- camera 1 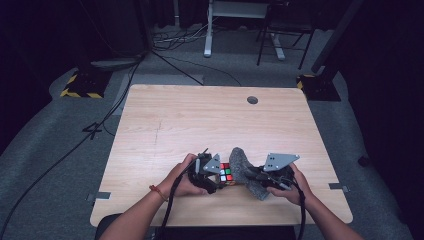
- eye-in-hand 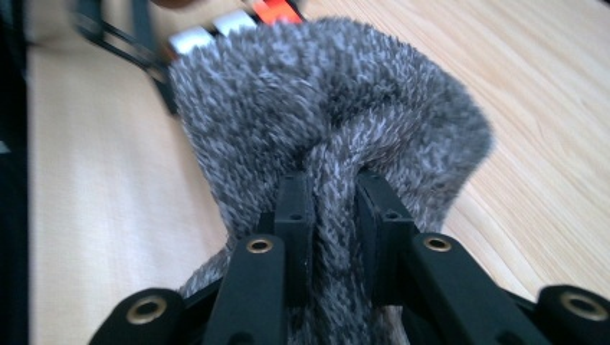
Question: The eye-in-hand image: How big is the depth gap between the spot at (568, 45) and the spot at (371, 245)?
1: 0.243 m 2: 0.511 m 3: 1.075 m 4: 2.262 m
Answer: 1: 0.243 m

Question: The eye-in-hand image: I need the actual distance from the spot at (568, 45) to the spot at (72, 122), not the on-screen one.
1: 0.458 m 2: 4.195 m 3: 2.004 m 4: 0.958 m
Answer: 1: 0.458 m

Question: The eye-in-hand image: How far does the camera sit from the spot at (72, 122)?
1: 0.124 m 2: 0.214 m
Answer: 2: 0.214 m

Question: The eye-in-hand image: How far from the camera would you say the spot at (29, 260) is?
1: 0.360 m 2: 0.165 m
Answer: 2: 0.165 m

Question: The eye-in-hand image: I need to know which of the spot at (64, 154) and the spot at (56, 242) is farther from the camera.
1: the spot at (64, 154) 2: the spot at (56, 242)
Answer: 1: the spot at (64, 154)

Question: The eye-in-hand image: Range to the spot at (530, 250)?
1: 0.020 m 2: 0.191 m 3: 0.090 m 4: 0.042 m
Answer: 2: 0.191 m

